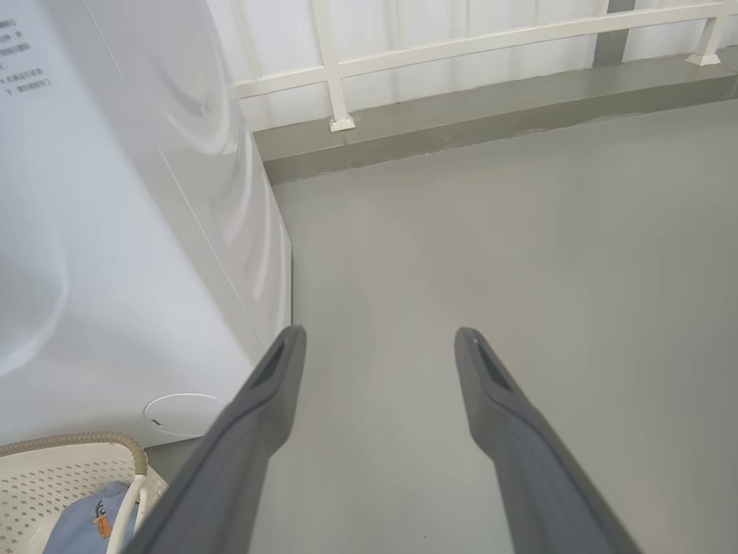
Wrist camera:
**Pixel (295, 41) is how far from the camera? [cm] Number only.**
106.8

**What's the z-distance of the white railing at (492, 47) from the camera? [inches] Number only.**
43.0

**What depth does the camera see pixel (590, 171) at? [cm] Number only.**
90.6

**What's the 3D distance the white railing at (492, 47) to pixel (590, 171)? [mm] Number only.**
467

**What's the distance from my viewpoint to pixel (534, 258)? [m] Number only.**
0.711

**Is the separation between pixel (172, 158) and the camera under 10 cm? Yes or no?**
no

